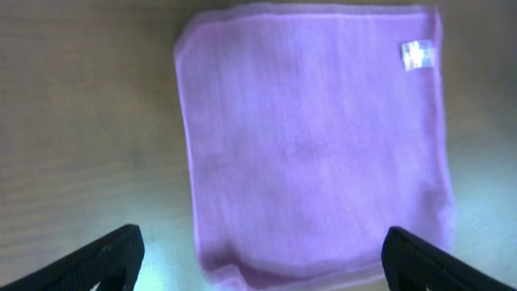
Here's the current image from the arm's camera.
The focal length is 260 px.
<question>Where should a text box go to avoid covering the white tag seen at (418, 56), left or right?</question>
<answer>left</answer>
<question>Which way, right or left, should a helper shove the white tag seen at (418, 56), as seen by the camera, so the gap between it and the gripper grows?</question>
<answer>right</answer>
